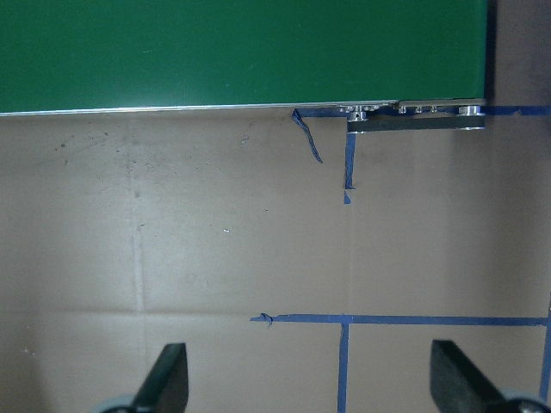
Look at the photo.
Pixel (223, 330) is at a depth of four hundred eighty-two millimetres.
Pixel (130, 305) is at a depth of four hundred eighty-one millimetres.
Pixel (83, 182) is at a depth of four hundred sixty millimetres.
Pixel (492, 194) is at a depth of four hundred forty-three millimetres.
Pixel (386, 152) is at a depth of four hundred forty-one millimetres.
